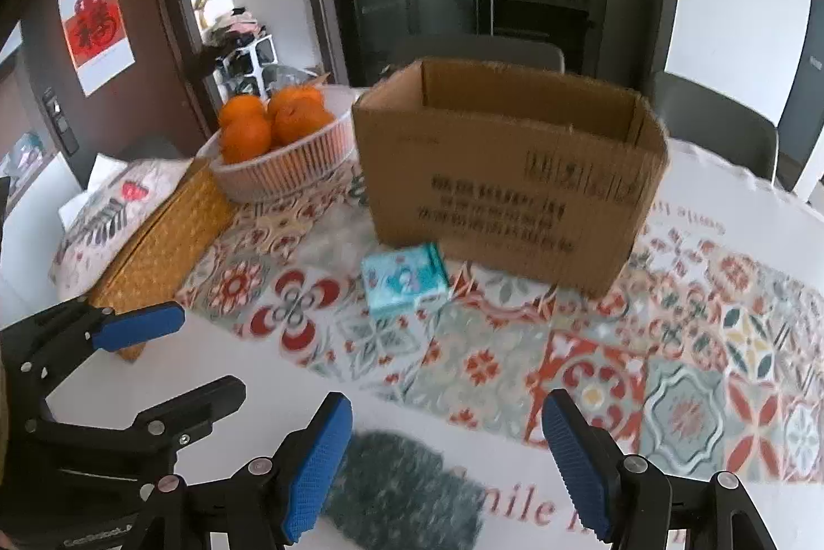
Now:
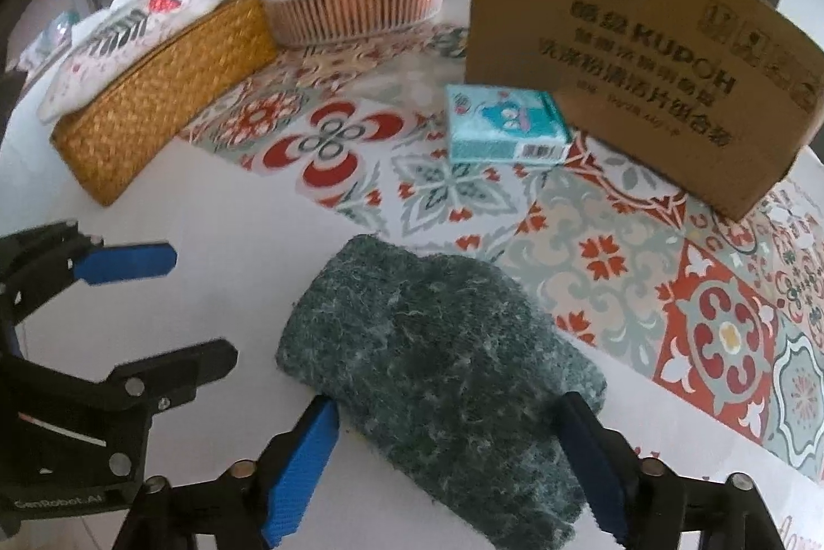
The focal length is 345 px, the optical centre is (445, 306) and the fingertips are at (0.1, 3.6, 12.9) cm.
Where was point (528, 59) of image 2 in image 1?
[414, 222]
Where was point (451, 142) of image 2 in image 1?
[370, 311]
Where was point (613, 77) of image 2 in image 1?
[475, 225]
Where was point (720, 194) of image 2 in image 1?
[583, 281]
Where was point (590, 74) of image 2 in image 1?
[459, 226]
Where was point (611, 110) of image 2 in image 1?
[481, 247]
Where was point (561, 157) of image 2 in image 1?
[448, 296]
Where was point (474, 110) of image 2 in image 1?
[381, 282]
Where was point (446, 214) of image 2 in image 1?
[376, 361]
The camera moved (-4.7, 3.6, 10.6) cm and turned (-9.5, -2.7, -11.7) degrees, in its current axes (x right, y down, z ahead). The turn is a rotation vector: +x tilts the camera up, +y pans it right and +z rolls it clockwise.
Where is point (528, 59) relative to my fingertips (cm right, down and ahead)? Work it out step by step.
Same point in image 1: (414, 222)
Lens distortion: too large to triangulate
Depth by eye ~ 17.8 cm
Right of the camera ~ 5.4 cm
Down from the camera ~ -16.1 cm
Offset = (right, down, depth) - fingertips = (5.4, -16.1, 17.8) - (0.1, 3.6, 12.9) = (5.3, -19.7, 4.9) cm
Between the fingers? no
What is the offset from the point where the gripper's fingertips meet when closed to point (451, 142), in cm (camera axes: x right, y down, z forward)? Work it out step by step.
Same point in image 1: (370, 311)
Lens distortion: too large to triangulate
Depth by eye ~ 17.4 cm
Right of the camera ~ 0.3 cm
Down from the camera ~ -8.9 cm
Offset = (right, down, depth) - fingertips = (0.3, -8.9, 17.4) - (0.1, 3.6, 12.9) = (0.2, -12.5, 4.5) cm
Between the fingers? no
